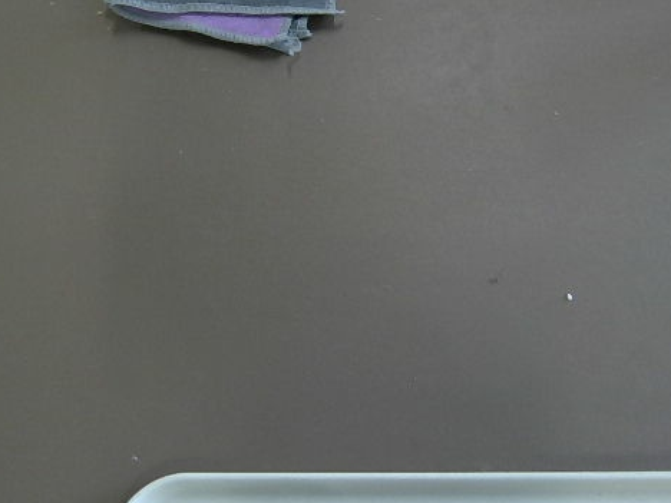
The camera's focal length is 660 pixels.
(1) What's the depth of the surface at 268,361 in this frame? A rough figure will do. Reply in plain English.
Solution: In camera coordinates, the surface at 268,361 has a depth of 332 millimetres.
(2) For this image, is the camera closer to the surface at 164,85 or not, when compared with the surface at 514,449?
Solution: No.
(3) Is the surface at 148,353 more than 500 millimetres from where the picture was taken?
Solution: No.
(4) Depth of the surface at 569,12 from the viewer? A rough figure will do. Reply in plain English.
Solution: The distance from the camera to the surface at 569,12 is 382 millimetres.
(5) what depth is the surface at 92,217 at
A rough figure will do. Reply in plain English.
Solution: The camera sees the surface at 92,217 at a depth of 360 millimetres.
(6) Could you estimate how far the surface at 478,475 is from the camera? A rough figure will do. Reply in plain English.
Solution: The surface at 478,475 is at a depth of 302 millimetres.
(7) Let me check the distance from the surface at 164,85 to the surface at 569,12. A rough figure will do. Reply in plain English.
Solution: As the crow flies, the surface at 164,85 to the surface at 569,12 is 237 millimetres.
